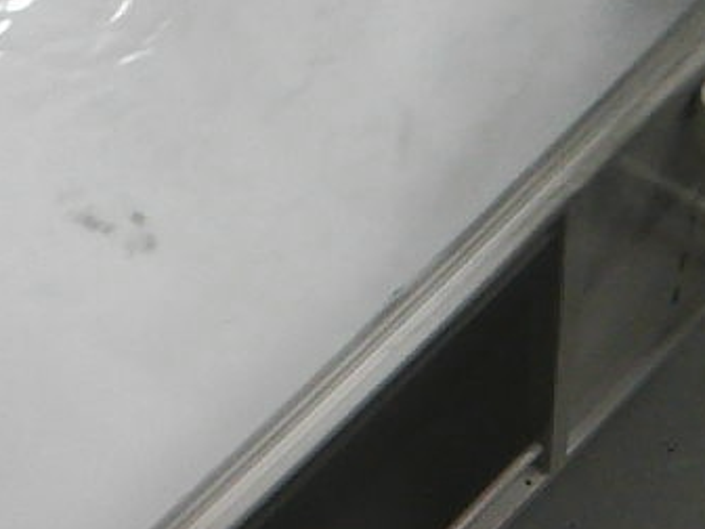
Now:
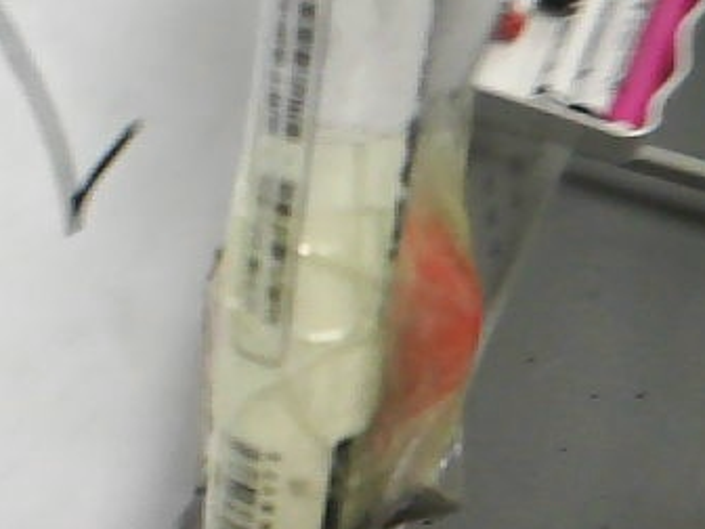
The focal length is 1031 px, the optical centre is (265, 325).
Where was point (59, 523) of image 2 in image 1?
[317, 262]
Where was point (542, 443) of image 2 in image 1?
[656, 528]
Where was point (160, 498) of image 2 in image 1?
[390, 269]
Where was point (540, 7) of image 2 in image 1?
out of view
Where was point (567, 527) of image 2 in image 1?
out of view
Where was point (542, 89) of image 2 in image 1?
out of view
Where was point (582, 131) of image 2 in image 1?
out of view
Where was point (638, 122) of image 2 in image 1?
out of view
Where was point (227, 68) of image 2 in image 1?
out of view
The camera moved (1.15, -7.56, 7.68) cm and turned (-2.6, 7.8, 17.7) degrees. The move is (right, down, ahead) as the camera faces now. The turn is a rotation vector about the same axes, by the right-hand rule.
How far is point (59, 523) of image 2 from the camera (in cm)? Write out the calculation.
In image 1: (317, 262)
Lens distortion: small
Corrected for the turn = (317, 262) rotated by (2.6, -7.8, -17.7) degrees = (149, 224)
Disparity in y = 224 - 523 = -299 px
Pixels from centre = 224 - 325 = -101 px
Depth = (focal length · move down - pixels from centre · move ahead) / disparity = (1031 · (-7.56) - (-101) · 7.68) / (-299) = (-7794.36 - (-775.68)) / (-299) = -7018.68 / (-299) = 23.5 cm
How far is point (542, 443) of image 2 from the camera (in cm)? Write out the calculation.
In image 1: (656, 528)
Lens distortion: small
Corrected for the turn = (656, 528) rotated by (2.6, -7.8, -17.7) degrees = (536, 372)
Disparity in y = 372 - 443 = -71 px
Pixels from centre = 372 - 325 = 47 px
Depth = (focal length · move down - pixels from centre · move ahead) / disparity = (1031 · (-7.56) - 47 · 7.68) / (-71) = (-7794.36 - 360.96) / (-71) = -8155.32 / (-71) = 114.9 cm
